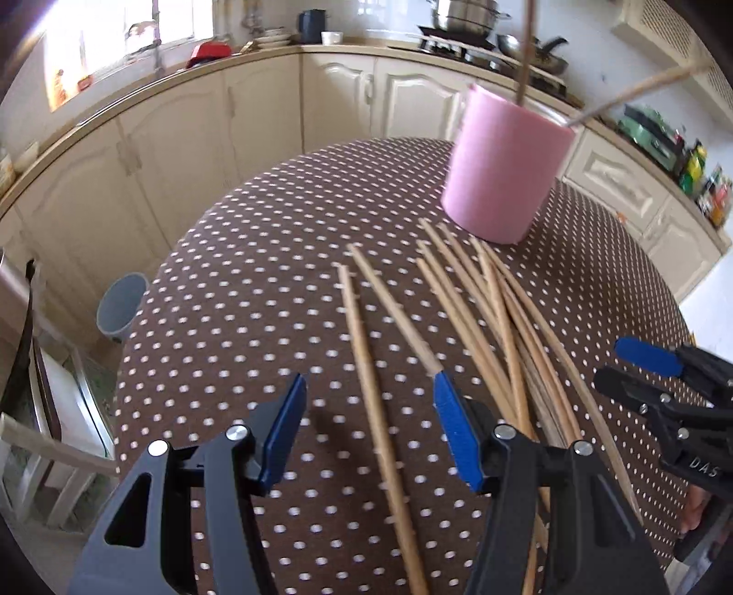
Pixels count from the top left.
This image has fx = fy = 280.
viewer distance to the spot at 152,394 (centimetres): 12.1
Euclidean distance the spot at 476,257 to the spot at 152,394 (centimetres): 23.6
the spot at 582,362 depth estimate (centimetres): 15.3
